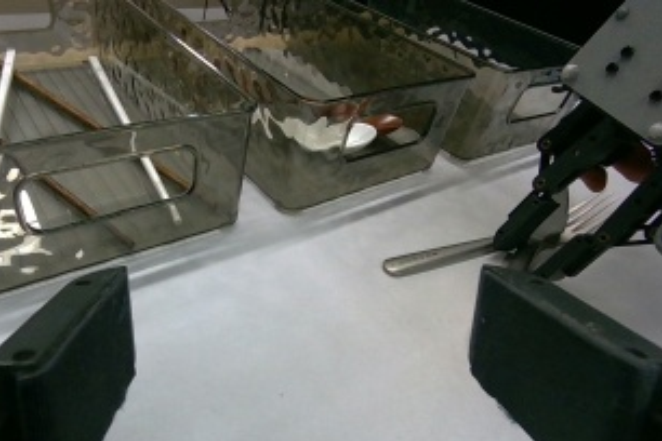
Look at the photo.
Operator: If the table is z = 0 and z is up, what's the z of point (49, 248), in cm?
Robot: About 2.2 centimetres
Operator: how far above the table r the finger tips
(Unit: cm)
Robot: About 10.0 centimetres
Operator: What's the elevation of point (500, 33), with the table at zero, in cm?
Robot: About 6.7 centimetres
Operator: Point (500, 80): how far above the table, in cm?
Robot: About 7.2 centimetres
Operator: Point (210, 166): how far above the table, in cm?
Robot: About 4.8 centimetres
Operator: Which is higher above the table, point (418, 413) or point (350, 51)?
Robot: Point (350, 51)
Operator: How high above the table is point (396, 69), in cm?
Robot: About 5.4 centimetres
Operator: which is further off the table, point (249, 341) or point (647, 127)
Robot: Point (647, 127)
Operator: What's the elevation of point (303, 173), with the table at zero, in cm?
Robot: About 3.2 centimetres
